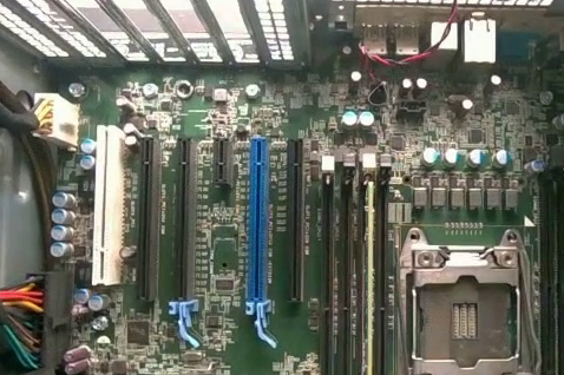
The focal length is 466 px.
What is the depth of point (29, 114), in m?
0.225
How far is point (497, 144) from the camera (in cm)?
27.0
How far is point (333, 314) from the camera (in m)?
0.260
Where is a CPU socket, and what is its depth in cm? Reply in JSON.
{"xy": [461, 312], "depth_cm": 26.2}
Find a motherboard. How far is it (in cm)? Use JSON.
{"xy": [223, 242], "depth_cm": 26.3}
